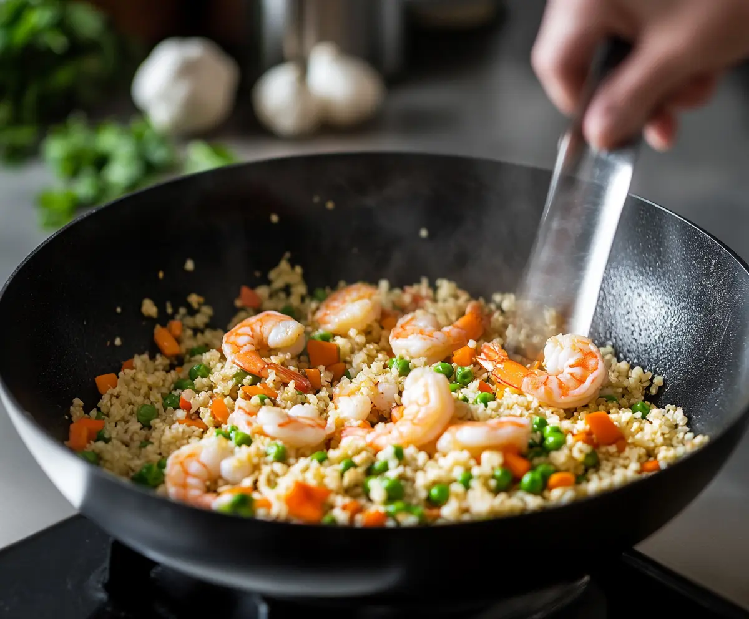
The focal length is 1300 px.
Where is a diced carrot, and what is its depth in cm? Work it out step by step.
Location: (306, 502)
Endpoints: (286, 495), (324, 508)
Size in pixels = √((324 - 286)² + (508 - 495)²) = 40 px
Actual size ≈ 1.4 cm
Depth = focal length · actual size / size in pixels = 1300 · 1.4 / 40 = 45.5 cm
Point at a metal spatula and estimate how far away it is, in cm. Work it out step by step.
Location: (575, 228)
Endpoints: (535, 359), (622, 42)
Size in pixels = √((622 - 535)² + (359 - 42)²) = 329 px
Actual size ≈ 13.2 cm
Depth = focal length · actual size / size in pixels = 1300 · 13.2 / 329 = 52.2 cm
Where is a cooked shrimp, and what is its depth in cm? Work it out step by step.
Location: (558, 374)
Endpoints: (476, 360), (605, 375)
Size in pixels = √((605 - 476)² + (375 - 360)²) = 130 px
Actual size ≈ 5.1 cm
Depth = focal length · actual size / size in pixels = 1300 · 5.1 / 130 = 51.0 cm
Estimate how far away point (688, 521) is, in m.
0.538
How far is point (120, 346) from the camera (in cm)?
55.4
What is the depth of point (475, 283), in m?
0.610
